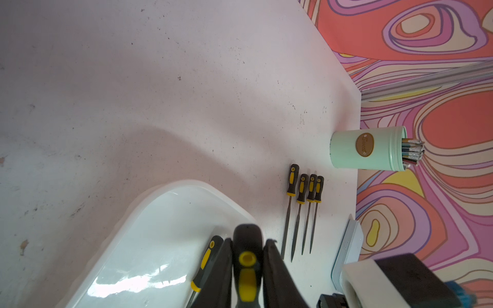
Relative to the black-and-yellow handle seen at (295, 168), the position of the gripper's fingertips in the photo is lower.
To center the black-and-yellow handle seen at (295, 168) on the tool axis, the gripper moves 10 centimeters right and 10 centimeters down.
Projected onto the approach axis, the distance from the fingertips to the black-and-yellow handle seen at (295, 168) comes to 24 centimeters.
